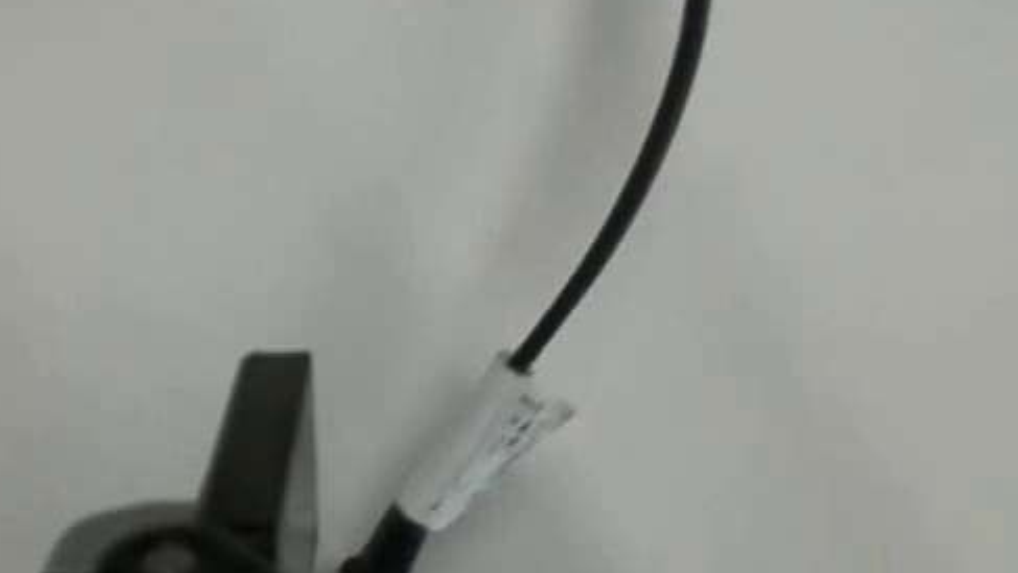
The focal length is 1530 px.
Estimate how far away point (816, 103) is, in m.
0.27
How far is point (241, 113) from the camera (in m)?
0.28
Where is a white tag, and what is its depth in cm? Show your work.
Location: (513, 419)
Endpoints: (426, 526), (534, 385)
Size in the image = √((534 − 426)² + (526 − 385)²) = 178 px
True size ≈ 3.5 cm
Distance from the camera = focal length × true size ÷ size in the image = 1530 × 3.5 ÷ 178 = 30.1 cm
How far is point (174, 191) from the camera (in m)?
0.29
